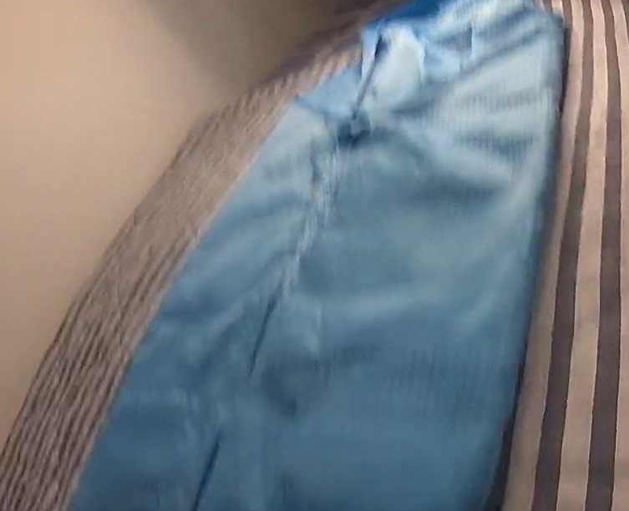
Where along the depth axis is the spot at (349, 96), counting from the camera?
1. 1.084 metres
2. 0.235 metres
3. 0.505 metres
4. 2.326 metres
3.
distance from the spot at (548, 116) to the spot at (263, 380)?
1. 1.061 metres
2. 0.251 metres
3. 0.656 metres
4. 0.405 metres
2.
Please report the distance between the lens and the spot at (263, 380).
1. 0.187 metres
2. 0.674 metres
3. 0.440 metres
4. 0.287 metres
4.
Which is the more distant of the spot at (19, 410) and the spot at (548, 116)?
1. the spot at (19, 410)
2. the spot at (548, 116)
1.
